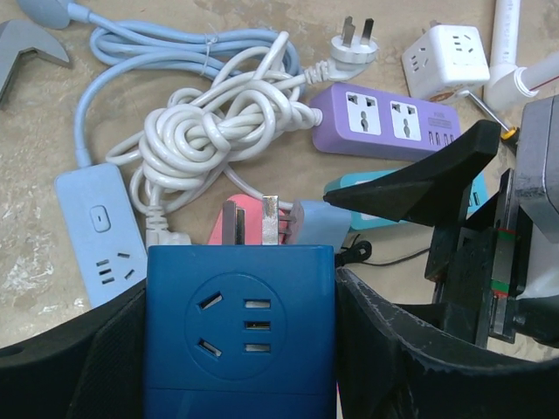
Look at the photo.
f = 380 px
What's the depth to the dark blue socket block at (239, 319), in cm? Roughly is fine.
11cm
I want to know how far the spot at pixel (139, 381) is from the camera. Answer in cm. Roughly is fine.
11cm
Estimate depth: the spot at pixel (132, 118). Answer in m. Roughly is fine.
0.30m
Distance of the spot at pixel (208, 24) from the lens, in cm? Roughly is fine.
34cm
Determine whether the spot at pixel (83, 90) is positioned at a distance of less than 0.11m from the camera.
no
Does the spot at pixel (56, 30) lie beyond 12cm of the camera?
yes
